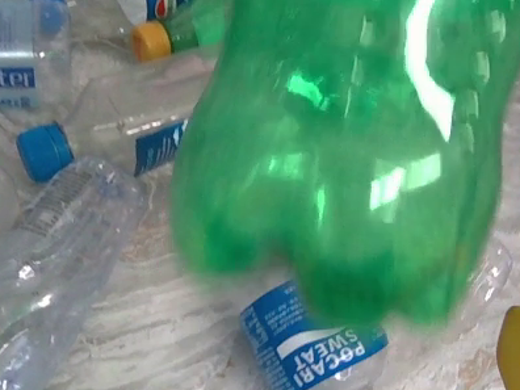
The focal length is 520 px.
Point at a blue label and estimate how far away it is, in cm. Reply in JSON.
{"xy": [298, 353], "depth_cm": 23.1}
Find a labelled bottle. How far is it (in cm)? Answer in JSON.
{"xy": [129, 117], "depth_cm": 28.6}
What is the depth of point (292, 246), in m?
0.085
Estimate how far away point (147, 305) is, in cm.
28.1
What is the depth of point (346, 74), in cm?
8.3
